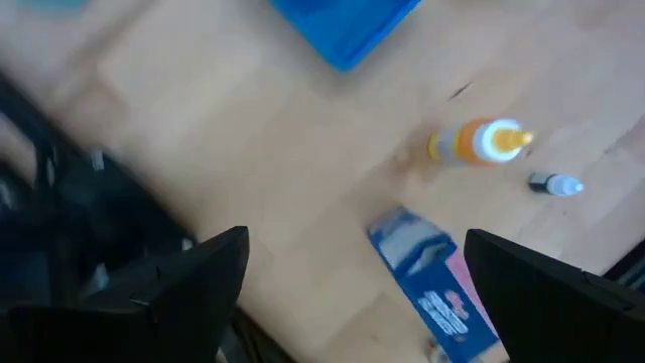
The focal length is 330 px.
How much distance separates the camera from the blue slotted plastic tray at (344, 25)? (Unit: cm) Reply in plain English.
28.9 centimetres from the camera.
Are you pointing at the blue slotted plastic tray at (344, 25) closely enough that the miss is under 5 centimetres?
no
